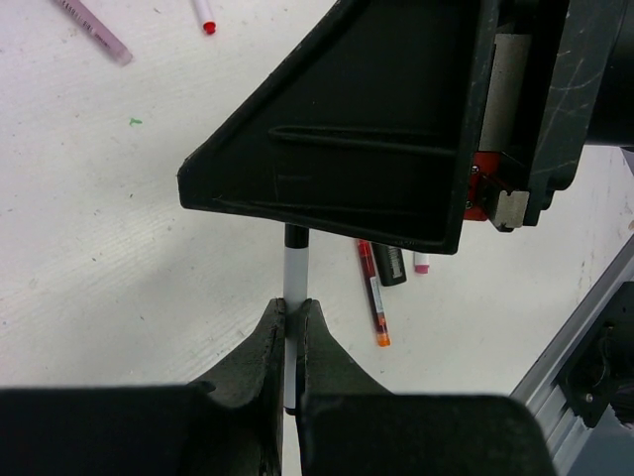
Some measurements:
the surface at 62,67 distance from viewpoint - 24.7 cm
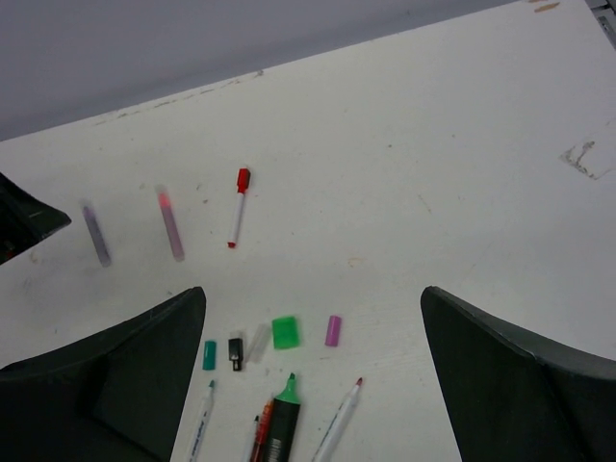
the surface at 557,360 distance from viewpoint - 7.8 cm
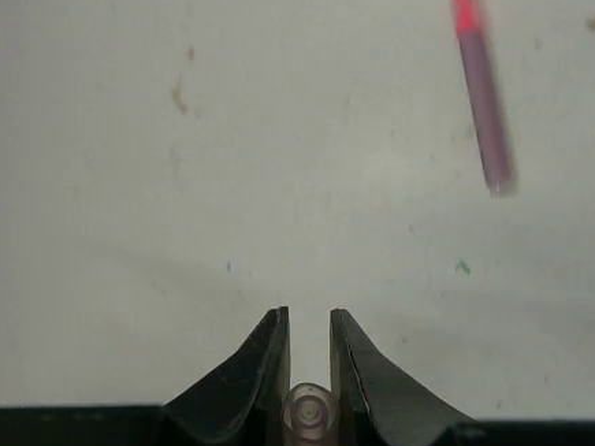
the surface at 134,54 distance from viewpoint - 41.8 cm
